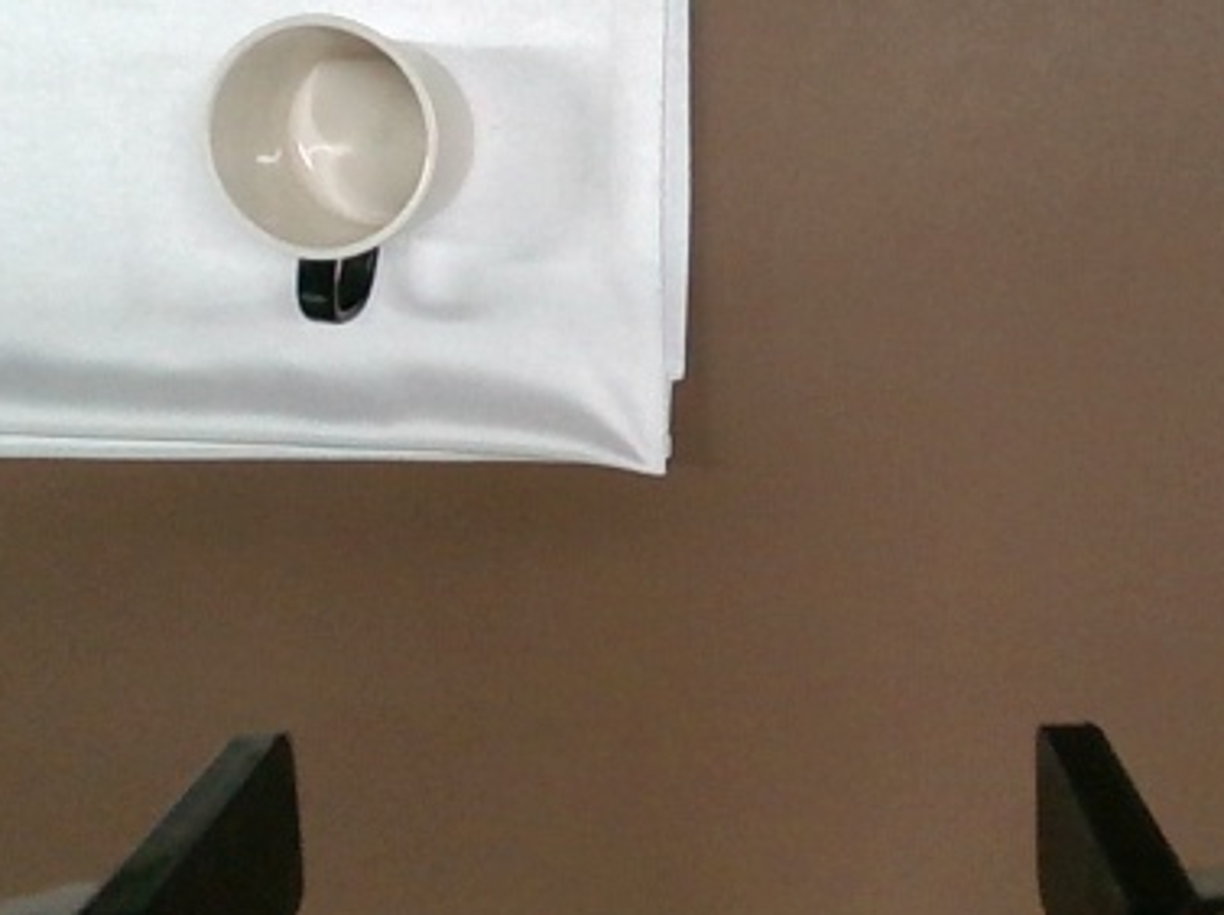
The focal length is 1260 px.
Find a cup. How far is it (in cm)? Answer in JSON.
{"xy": [326, 115], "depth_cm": 57.0}
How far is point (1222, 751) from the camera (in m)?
0.60
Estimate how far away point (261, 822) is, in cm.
13.8
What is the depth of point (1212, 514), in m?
0.59
